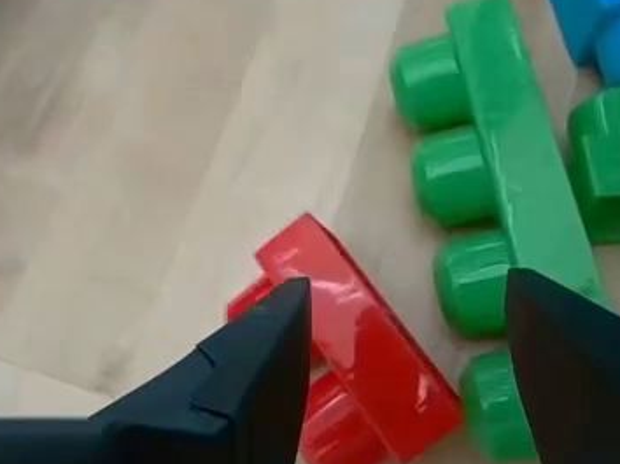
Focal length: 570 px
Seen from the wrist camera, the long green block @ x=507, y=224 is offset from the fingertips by 1.2 in right.
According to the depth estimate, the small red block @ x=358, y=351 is 5.2 in from the camera.
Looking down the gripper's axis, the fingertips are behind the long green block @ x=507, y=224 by 1.3 in.
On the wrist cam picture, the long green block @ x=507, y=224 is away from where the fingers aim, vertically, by 0.2 in up.
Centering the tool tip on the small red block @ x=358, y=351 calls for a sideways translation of 0.3 in left.
